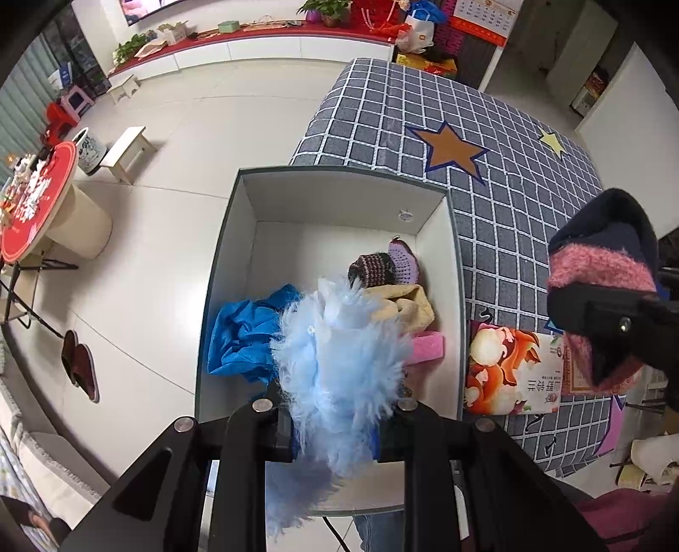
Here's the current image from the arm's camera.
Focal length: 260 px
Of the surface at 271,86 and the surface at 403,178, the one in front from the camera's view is the surface at 403,178.
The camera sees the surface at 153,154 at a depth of 103.6 cm.
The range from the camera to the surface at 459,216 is 31.8 cm.
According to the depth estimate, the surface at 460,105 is 39.5 cm from the camera.
